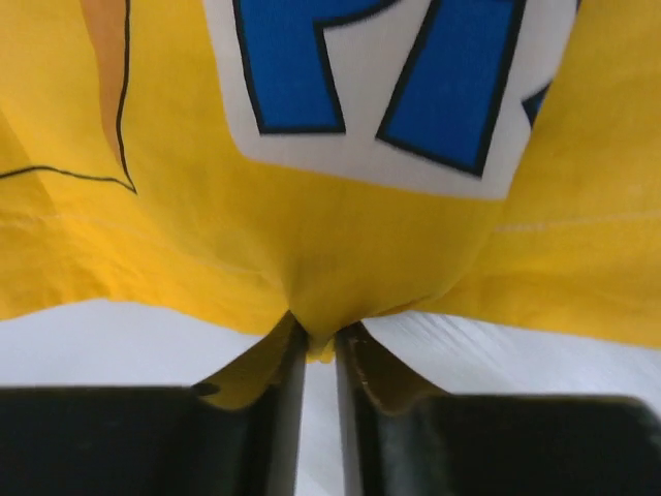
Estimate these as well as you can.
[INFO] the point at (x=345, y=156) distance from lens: 9 cm
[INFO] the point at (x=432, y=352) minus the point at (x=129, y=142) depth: 2 cm
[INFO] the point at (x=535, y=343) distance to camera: 12 cm
